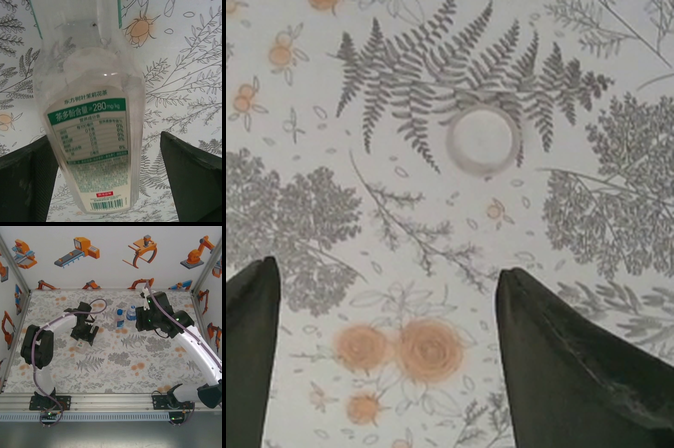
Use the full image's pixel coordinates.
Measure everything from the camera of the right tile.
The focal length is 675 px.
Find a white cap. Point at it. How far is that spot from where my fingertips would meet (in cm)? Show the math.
Where the fingertips would meet: pixel (387, 277), depth: about 14.9 cm
White cap: pixel (481, 142), depth: about 39.1 cm
Ahead = object depth - fingertip depth = 39.1 - 14.9 = 24.2 cm
Right of the fingertips: about 5.2 cm
Down from the fingertips: about -4.7 cm
Total distance = sqrt(ahead^2 + right^2 + down^2) = sqrt(24.2^2 + 5.2^2 + (-4.7)^2) = 25.2 cm
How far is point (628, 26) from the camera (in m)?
0.377
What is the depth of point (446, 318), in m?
0.404
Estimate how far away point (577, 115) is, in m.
0.385
